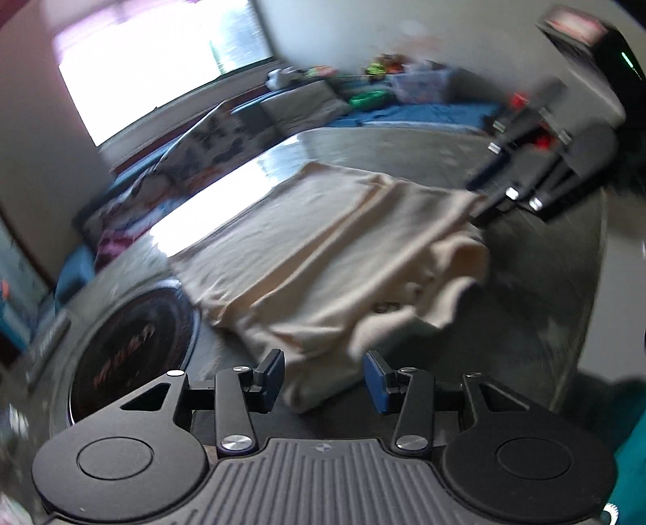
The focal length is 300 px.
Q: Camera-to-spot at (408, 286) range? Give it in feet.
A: approx. 0.7 feet
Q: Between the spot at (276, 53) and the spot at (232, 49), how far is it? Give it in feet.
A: approx. 1.7 feet
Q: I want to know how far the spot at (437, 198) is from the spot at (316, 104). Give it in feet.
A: approx. 7.2 feet
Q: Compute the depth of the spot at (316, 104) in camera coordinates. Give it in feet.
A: approx. 6.7 feet
